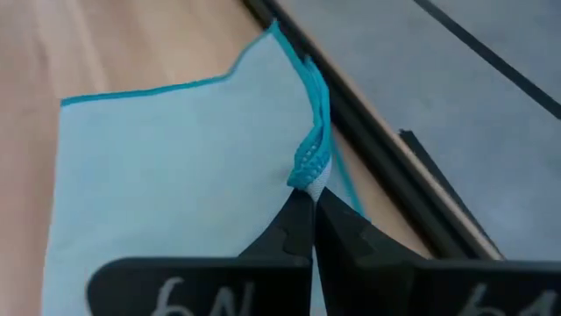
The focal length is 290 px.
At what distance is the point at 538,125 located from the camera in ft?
3.22

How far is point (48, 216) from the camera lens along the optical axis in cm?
19.0

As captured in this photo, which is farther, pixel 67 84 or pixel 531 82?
pixel 531 82

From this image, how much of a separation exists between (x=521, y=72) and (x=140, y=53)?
1.38 m

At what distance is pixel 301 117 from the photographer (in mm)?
221

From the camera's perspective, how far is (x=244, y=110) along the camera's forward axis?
226 mm

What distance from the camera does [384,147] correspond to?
0.19 metres

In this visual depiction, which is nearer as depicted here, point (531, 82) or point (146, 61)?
point (146, 61)

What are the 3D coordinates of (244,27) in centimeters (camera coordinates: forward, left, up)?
(27.2, 3.5, 12.6)

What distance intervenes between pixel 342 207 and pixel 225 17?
25.7 centimetres

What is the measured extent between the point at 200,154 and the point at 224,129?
0.088ft

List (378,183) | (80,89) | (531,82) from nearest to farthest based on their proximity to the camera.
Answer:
(378,183)
(80,89)
(531,82)

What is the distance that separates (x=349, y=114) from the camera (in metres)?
0.21

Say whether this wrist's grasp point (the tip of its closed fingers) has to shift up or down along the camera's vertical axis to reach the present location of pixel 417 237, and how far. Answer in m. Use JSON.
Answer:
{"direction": "down", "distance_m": 0.030}

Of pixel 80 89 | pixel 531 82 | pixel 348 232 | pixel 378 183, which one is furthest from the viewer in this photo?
pixel 531 82

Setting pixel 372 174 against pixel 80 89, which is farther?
pixel 80 89

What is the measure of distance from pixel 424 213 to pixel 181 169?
16.5 centimetres

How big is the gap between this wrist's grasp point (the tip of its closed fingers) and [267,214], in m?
0.08

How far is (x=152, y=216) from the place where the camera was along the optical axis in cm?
18.9

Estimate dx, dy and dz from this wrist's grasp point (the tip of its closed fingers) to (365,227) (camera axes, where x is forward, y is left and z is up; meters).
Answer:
(-0.036, -0.011, 0.001)

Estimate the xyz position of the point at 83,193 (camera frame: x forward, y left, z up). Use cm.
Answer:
(19.7, 13.8, -2.4)

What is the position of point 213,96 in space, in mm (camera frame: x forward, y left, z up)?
(234, 56, 52)

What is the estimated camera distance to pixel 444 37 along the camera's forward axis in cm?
118.8

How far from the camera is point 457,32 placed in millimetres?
1223

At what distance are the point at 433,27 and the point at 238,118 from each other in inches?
52.03

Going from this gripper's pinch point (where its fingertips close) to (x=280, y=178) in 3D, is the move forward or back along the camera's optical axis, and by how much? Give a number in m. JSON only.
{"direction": "forward", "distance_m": 0.089}
